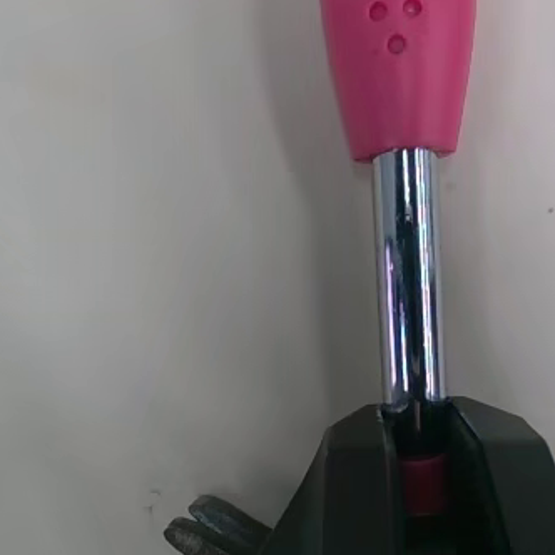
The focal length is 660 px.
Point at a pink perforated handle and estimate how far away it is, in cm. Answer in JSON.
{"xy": [400, 15], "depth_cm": 8.2}
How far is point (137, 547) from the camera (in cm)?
11.2
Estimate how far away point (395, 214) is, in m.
0.087
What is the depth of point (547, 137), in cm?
9.7
